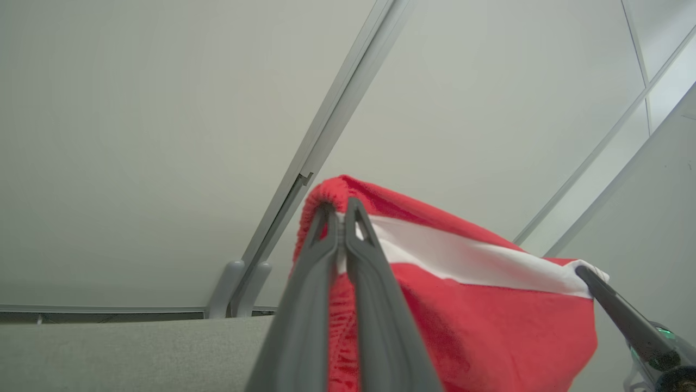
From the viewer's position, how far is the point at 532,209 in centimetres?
108.9

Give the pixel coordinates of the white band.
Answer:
(462, 258)

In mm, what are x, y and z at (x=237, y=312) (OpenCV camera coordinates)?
(-278, 315, 664)

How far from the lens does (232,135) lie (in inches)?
18.16

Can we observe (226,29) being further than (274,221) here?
No

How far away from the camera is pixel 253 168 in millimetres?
508

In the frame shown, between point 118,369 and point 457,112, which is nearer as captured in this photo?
point 118,369

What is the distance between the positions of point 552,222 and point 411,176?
0.828 metres

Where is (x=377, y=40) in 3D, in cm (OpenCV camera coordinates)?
(5.2, -26.8, 48.6)

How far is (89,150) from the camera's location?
382 mm

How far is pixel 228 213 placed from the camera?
0.534 metres

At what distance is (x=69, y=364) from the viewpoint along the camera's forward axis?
229 mm

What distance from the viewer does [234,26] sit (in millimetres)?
384

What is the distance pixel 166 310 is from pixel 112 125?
0.427 m

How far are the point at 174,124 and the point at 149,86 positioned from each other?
6.2 cm

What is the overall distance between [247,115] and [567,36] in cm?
82.1

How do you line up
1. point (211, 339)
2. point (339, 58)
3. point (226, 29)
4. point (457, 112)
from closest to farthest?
point (211, 339) < point (226, 29) < point (339, 58) < point (457, 112)

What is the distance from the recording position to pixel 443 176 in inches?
29.46
